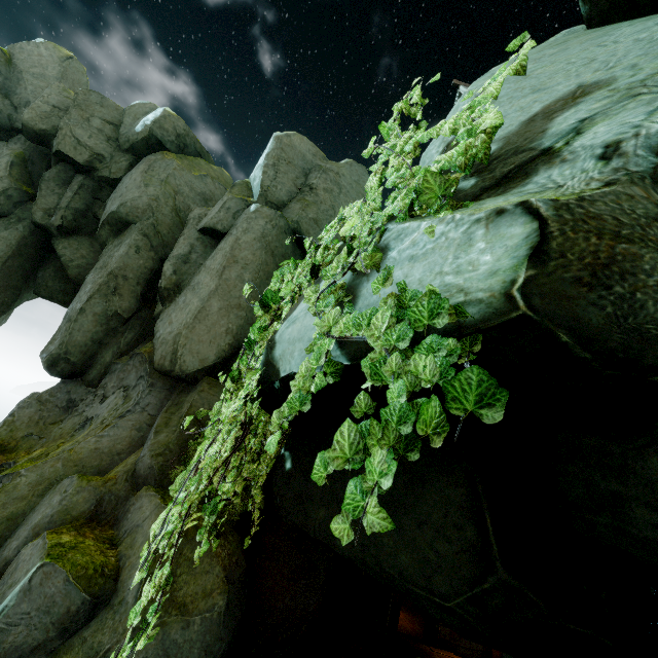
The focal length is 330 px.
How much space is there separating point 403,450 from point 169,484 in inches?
232

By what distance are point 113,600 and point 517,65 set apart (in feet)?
21.9

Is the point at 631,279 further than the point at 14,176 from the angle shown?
No

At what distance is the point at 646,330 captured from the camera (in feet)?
3.75

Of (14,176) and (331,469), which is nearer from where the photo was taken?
(331,469)

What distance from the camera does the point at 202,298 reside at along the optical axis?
7.88 meters

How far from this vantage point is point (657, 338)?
1136mm

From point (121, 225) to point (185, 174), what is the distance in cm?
271

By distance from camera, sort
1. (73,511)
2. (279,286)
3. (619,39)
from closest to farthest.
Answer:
(619,39) < (279,286) < (73,511)

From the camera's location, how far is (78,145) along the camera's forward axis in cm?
1134

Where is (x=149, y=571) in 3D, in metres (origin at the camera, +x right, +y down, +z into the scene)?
(-2.28, 3.08, 4.19)

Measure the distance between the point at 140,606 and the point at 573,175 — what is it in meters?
4.15

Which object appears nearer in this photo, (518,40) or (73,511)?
(518,40)

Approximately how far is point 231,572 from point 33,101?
708 inches

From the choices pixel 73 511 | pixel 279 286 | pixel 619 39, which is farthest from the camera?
pixel 73 511

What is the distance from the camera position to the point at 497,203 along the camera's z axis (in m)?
1.54

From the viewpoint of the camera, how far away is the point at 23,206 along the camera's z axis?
11.5 meters

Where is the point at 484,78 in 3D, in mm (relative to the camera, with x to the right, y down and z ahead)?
(1359, -2185, 2871)

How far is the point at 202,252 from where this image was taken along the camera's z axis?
905cm

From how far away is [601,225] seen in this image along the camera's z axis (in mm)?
1205

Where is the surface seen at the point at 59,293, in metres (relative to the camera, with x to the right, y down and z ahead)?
(-9.59, -1.26, 11.70)

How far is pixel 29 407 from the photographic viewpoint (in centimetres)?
852

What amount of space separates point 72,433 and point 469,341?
380 inches
